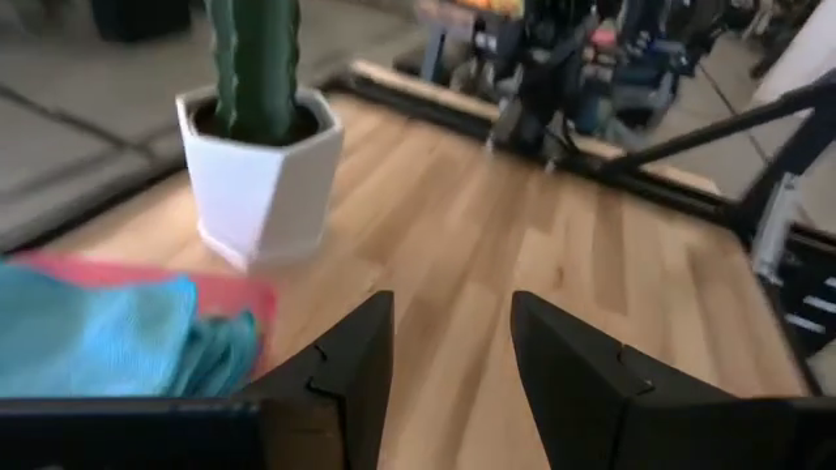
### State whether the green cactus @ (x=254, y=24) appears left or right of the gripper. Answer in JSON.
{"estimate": "left"}

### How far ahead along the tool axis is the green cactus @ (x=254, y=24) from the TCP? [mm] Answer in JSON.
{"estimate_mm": 242}

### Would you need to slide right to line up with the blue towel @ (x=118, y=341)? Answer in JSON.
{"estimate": false}

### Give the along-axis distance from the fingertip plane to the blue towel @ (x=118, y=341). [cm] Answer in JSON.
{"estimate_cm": 10.4}

